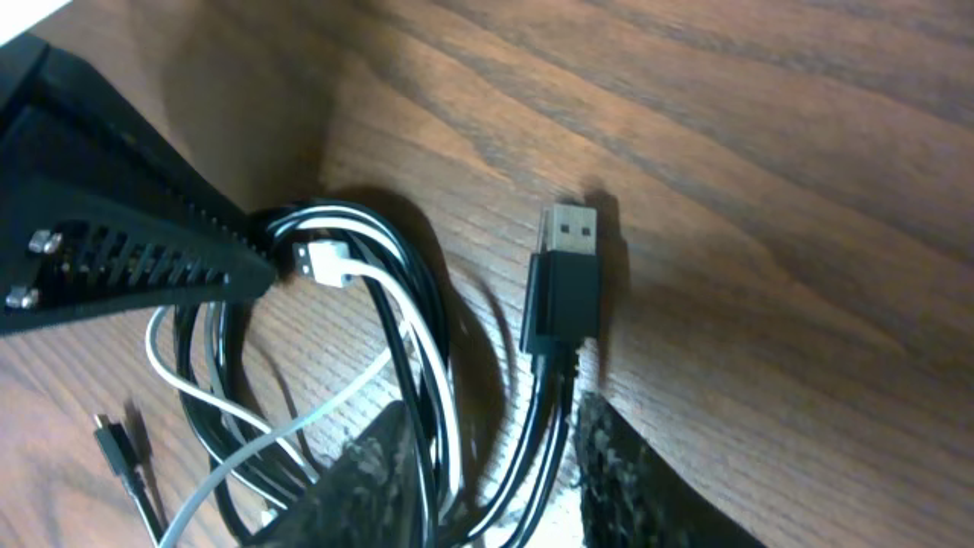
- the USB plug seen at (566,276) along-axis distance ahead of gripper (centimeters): 4.1
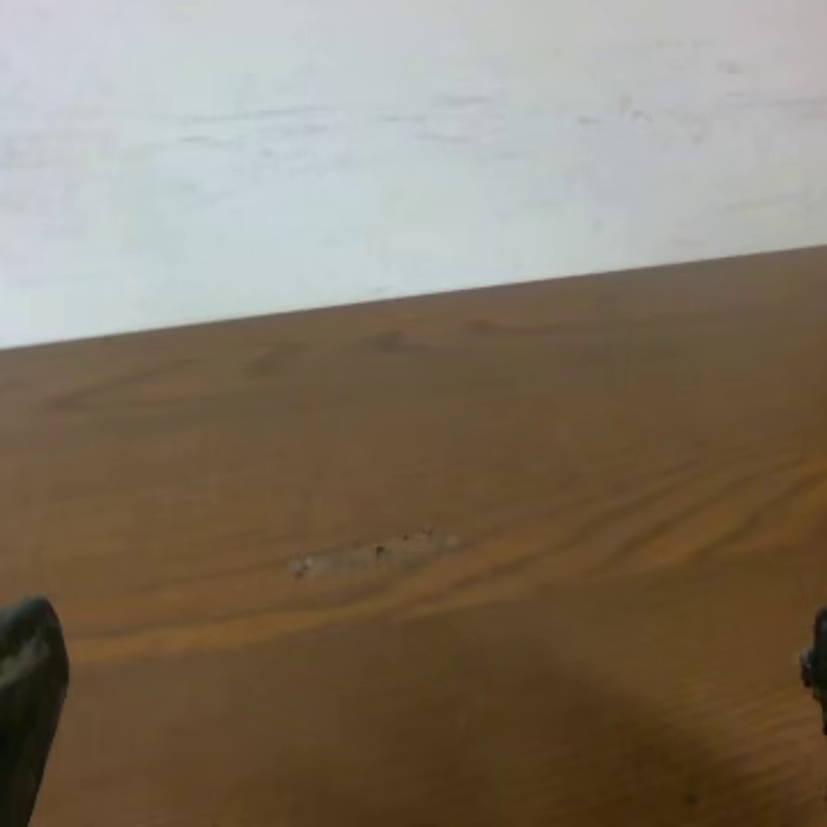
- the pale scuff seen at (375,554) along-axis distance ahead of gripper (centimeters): 22.5
